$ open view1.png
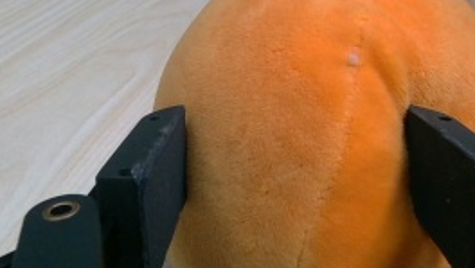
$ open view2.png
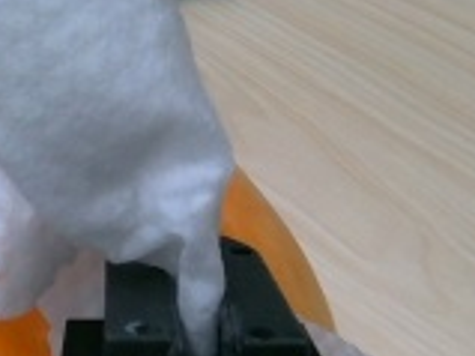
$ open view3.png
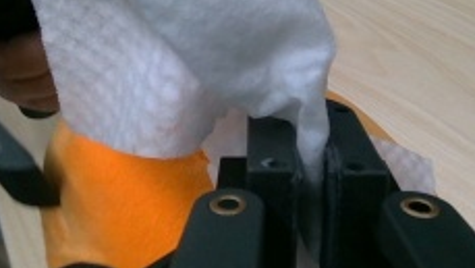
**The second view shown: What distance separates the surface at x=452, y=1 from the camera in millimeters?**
About 358 millimeters.

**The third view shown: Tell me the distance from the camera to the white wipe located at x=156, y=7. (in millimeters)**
About 75 millimeters.

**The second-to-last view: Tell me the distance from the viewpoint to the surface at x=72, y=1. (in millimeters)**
About 77 millimeters.

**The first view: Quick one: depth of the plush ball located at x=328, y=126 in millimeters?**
About 83 millimeters.

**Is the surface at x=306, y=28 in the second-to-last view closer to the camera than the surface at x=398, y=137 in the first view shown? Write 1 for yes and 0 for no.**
0

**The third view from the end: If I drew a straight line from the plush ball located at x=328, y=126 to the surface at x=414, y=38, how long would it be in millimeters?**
About 32 millimeters.

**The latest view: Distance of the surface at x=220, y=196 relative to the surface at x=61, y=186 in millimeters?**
About 90 millimeters.

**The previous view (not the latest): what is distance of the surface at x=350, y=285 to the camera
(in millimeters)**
About 240 millimeters.

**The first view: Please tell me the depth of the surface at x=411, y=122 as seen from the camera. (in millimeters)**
About 86 millimeters.

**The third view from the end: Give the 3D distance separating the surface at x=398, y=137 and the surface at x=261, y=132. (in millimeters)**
About 31 millimeters.

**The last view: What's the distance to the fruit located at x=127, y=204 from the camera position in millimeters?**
About 123 millimeters.

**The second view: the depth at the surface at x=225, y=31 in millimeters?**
About 350 millimeters.

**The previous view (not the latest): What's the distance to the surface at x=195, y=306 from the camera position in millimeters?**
About 87 millimeters.

